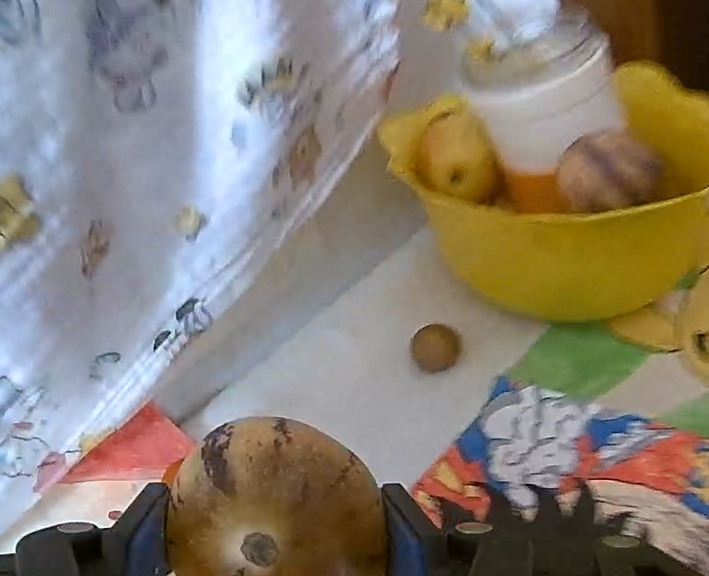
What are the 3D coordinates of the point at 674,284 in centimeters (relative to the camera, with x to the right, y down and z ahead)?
(18.5, -0.5, 36.2)

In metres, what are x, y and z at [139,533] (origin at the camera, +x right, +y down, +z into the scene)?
(-0.037, 0.042, 0.108)

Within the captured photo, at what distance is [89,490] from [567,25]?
36.6 centimetres

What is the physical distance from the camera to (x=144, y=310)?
33.0 cm

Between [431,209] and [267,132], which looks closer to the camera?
[267,132]

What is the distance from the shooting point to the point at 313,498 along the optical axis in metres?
0.121

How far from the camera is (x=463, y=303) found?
1.390 feet

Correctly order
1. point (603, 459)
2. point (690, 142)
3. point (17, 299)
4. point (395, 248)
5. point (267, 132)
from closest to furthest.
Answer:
point (17, 299), point (603, 459), point (267, 132), point (690, 142), point (395, 248)

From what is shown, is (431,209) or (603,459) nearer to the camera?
(603,459)

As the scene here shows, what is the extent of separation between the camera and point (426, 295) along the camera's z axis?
437 millimetres

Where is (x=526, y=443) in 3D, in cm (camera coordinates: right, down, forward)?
(8.7, 7.6, 32.5)

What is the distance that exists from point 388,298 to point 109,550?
35.4 cm

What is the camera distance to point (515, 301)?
0.382 m

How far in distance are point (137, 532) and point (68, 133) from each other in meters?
0.206

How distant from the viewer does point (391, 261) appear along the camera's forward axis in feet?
1.553

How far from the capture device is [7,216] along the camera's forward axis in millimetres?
248

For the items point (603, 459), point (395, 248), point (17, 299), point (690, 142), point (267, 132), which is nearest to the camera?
point (17, 299)

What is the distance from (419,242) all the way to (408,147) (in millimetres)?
92

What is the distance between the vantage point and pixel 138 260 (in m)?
0.319

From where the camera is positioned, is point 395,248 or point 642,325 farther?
point 395,248

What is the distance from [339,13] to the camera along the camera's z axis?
362 mm

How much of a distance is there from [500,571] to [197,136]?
285mm

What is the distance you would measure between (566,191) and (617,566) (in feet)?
0.854
